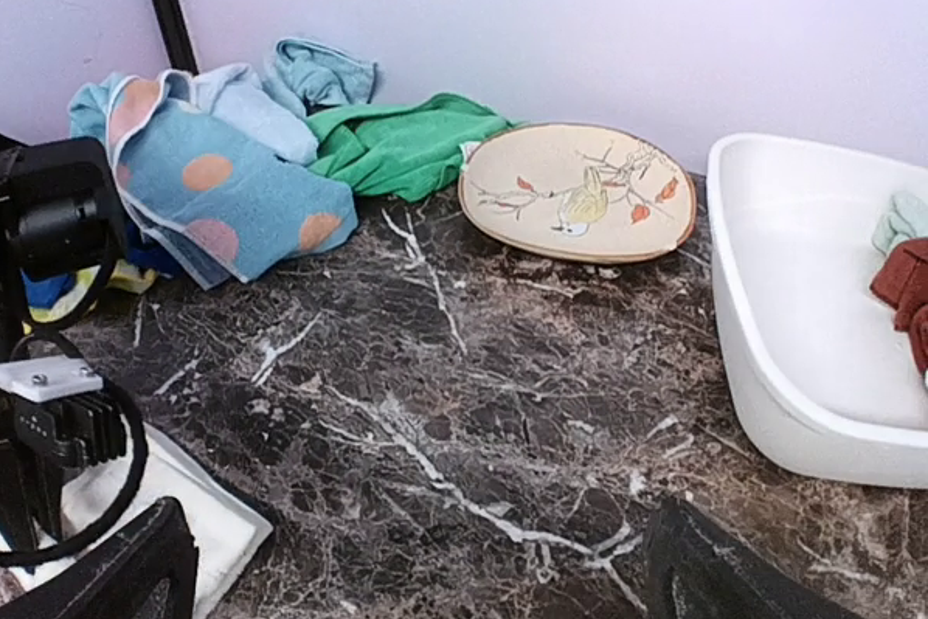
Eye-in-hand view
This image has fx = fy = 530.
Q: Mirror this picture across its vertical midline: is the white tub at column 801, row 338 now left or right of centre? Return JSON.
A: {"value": "left"}
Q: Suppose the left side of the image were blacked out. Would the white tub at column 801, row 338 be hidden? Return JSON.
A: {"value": "no"}
